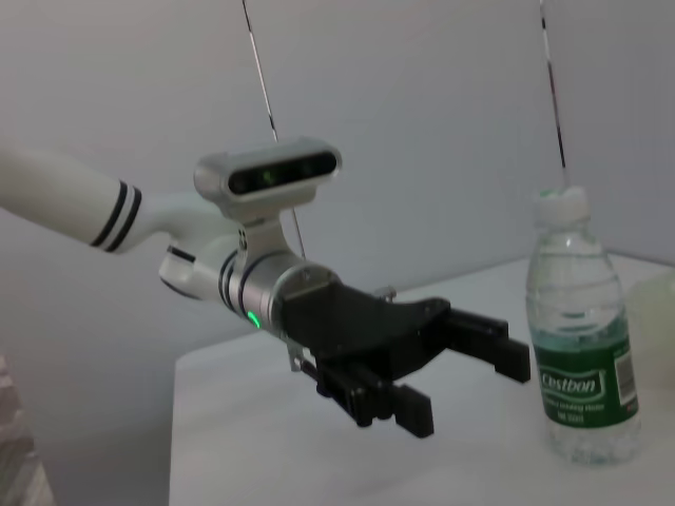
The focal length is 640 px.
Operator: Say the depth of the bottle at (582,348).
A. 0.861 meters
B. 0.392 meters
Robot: B.
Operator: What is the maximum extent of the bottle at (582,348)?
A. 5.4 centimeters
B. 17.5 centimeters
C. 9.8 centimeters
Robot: B.
